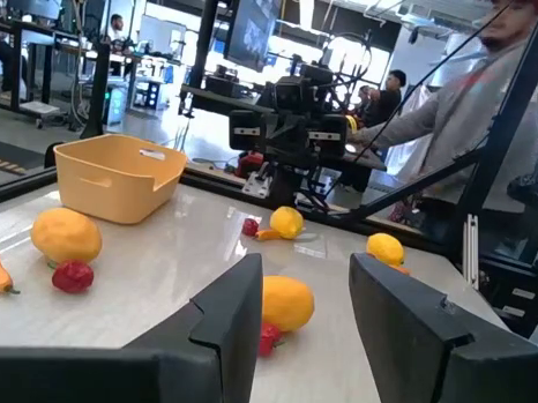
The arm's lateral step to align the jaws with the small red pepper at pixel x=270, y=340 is 0.5 inches left.
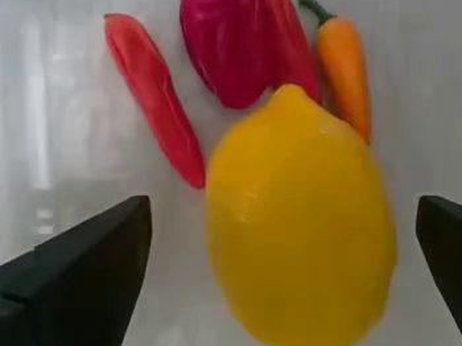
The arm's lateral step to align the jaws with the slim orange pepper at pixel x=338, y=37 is 0.7 inches right.
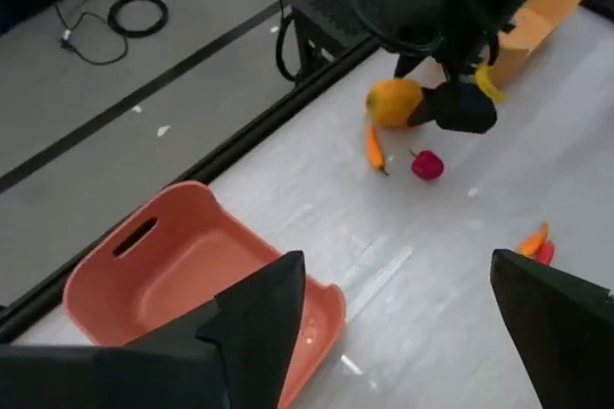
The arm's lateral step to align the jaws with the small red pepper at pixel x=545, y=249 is 7.1 inches right.
